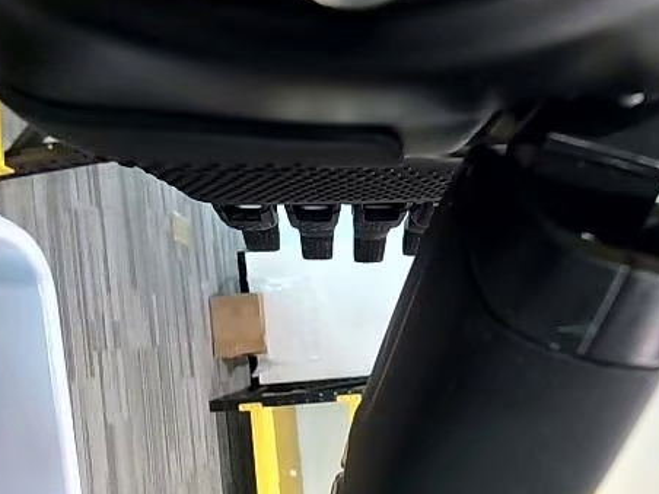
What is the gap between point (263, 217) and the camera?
14.4 cm

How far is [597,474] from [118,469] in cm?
126.4

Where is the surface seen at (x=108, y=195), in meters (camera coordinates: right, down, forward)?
(-0.578, -0.129, 1.229)

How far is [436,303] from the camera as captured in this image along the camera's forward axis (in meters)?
0.06

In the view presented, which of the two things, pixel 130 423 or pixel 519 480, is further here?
pixel 130 423

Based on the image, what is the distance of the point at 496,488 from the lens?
0.06 m

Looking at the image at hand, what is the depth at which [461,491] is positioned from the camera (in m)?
0.06

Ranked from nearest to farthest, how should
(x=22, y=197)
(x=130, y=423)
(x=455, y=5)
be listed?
(x=455, y=5), (x=22, y=197), (x=130, y=423)

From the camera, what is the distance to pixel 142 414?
1.20 metres

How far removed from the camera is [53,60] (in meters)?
0.05

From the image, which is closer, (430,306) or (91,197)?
(430,306)

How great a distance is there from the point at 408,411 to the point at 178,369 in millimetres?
1480

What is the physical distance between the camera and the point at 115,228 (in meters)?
1.23

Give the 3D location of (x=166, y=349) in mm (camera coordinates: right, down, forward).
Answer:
(-492, 317, 1366)

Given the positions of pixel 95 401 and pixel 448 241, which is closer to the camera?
pixel 448 241

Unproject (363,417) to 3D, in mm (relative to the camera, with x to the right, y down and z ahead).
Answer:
(6, 29, 73)

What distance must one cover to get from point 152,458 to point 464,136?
1387 mm

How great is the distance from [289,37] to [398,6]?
0.038ft

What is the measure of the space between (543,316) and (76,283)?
1.18m

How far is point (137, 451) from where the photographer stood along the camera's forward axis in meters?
1.15

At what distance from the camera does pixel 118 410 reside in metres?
1.11

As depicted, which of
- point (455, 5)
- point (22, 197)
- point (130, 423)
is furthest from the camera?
point (130, 423)

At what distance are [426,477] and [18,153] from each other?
823 mm
